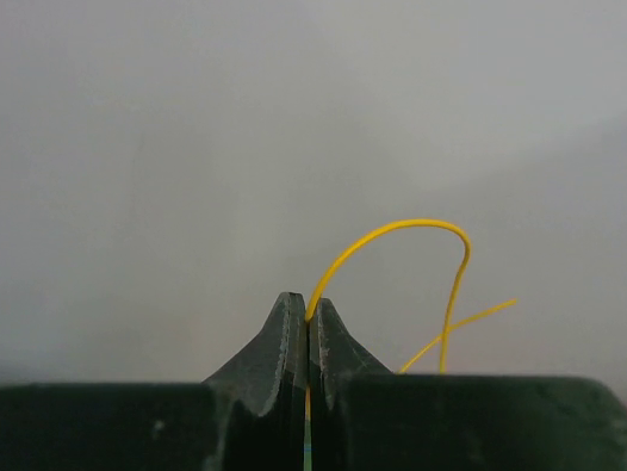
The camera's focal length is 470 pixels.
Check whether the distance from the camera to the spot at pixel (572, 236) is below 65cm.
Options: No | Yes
Yes
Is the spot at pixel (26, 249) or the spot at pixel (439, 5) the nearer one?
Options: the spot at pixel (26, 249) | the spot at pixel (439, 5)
the spot at pixel (439, 5)
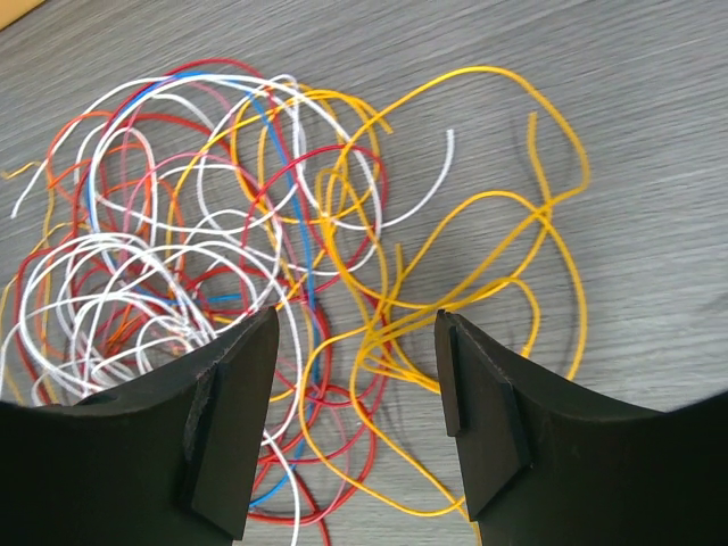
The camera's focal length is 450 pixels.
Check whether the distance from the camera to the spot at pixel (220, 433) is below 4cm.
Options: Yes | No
No
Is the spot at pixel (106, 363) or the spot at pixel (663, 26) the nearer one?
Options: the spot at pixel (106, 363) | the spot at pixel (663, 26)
the spot at pixel (663, 26)
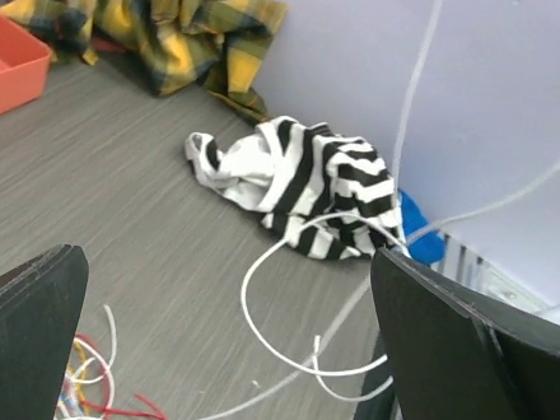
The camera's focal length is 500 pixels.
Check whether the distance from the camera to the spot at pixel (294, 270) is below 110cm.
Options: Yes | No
Yes
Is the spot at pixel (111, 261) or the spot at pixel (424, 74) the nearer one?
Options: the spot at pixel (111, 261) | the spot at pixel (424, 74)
the spot at pixel (111, 261)
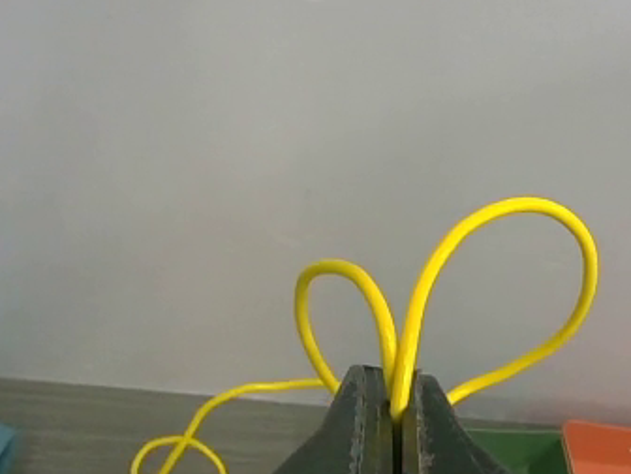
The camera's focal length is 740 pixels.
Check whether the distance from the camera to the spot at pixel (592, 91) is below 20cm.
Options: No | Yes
No
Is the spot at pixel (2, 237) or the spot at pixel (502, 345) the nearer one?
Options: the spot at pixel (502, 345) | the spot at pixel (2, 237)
the spot at pixel (2, 237)
